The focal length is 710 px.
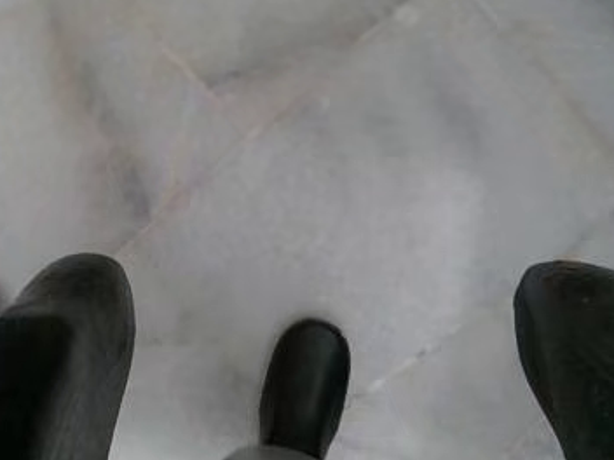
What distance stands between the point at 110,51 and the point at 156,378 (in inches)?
12.60

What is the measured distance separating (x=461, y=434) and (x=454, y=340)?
3.33 inches

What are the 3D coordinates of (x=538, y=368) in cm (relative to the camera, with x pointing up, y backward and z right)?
(-1.9, -9.9, 3.1)

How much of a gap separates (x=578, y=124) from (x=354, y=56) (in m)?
0.212

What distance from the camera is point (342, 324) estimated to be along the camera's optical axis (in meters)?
0.648

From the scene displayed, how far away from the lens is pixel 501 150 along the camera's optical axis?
0.664 metres

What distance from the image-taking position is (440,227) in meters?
0.657

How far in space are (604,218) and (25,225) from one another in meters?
0.540

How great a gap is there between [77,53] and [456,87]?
0.364 metres

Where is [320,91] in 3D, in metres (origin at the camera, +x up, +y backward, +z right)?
(0.131, -0.662, 0.010)

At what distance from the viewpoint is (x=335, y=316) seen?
0.649 m

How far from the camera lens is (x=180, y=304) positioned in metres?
0.645

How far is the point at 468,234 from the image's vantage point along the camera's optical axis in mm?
658

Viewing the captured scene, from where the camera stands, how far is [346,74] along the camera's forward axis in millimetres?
664

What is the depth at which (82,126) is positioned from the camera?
0.654m

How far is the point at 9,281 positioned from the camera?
64.4 centimetres

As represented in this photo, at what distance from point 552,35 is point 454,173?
0.514 ft

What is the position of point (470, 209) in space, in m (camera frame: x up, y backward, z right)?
(0.018, -0.659, 0.146)
